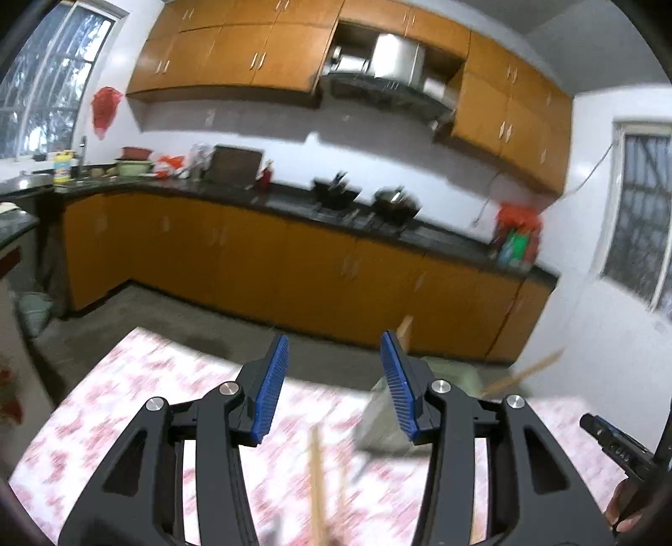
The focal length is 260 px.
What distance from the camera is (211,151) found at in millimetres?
1659

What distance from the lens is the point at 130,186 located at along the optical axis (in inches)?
48.50

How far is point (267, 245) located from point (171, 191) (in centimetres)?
71.2

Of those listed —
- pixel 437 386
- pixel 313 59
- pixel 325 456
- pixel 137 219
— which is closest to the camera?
pixel 437 386

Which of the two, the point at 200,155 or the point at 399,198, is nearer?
the point at 399,198

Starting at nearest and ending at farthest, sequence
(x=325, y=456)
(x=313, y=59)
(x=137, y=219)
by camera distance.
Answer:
(x=325, y=456)
(x=313, y=59)
(x=137, y=219)

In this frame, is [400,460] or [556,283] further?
[556,283]

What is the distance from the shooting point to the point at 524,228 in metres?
1.61

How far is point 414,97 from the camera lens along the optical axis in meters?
1.22

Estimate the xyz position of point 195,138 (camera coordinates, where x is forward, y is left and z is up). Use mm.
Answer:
(1673, 1135, 1091)

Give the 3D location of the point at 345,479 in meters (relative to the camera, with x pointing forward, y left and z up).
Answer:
(0.260, -0.013, -0.270)

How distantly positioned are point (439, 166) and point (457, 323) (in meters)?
1.16

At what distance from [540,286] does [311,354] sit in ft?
5.45

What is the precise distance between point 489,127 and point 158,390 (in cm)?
199.5

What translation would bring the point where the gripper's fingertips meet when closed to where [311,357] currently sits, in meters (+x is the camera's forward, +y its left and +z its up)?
(1.304, 0.139, -0.452)

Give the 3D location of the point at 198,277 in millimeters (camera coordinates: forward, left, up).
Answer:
(1453, 851, -30)

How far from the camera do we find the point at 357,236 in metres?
1.36

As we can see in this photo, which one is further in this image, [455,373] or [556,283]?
[556,283]

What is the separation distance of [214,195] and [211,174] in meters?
0.56

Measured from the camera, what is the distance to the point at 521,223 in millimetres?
1604

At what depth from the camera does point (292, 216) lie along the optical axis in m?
1.33

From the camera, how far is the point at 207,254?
1400mm

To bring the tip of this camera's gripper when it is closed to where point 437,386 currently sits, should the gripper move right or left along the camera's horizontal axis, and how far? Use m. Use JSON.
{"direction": "right", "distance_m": 0.035}

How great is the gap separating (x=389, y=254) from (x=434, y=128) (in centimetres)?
112.2

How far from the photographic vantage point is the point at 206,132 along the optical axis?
166.3cm

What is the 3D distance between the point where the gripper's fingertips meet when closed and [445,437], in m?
0.08

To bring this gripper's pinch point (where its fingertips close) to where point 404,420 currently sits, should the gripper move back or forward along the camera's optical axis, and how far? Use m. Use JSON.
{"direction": "back", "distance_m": 0.052}
